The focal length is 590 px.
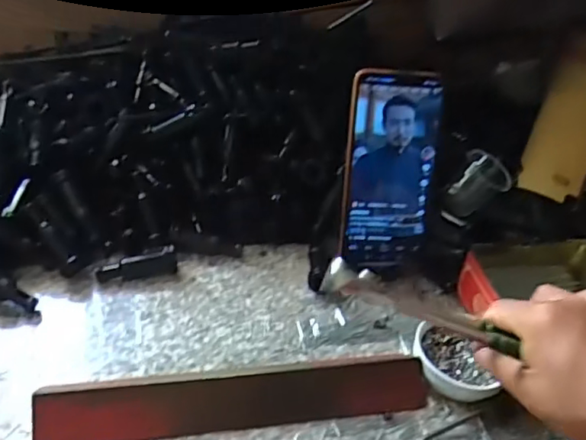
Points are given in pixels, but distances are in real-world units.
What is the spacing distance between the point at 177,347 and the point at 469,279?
25.0cm

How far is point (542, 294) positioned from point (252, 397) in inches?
8.33

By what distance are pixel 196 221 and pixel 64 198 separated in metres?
0.121

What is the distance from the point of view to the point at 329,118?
59.3cm

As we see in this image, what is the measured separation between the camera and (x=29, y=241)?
1.588 feet

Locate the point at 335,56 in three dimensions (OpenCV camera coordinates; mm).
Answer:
(45, -172, 616)

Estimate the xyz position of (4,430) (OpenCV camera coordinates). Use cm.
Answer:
(-18.4, 13.4, 37.3)

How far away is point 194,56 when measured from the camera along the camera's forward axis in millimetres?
595

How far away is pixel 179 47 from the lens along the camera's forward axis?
594 mm

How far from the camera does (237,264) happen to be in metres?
0.529

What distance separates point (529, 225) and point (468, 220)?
0.059 metres

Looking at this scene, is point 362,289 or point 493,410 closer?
point 362,289

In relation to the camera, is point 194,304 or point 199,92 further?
point 199,92

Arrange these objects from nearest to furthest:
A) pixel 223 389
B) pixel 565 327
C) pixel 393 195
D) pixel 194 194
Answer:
pixel 565 327 < pixel 223 389 < pixel 393 195 < pixel 194 194

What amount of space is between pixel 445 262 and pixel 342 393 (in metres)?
0.169

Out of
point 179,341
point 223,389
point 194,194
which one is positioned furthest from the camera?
point 194,194

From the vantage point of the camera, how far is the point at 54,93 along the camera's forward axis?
0.560m

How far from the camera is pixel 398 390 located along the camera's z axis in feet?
1.392

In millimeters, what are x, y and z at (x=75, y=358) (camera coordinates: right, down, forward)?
(-160, 102, 431)

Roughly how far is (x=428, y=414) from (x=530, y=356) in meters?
0.108

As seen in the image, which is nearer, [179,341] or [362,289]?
[362,289]

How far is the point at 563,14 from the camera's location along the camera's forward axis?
0.641 meters

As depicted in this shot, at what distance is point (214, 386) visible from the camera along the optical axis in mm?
401
